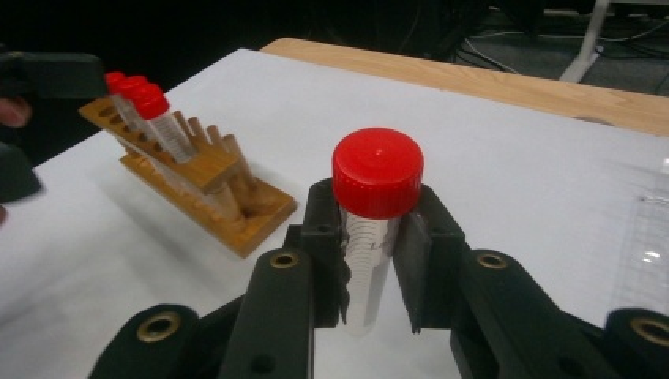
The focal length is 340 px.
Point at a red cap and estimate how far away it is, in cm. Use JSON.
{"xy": [377, 157], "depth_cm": 7.0}
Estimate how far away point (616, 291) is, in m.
0.210
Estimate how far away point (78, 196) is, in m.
0.397
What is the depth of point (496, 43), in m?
1.720
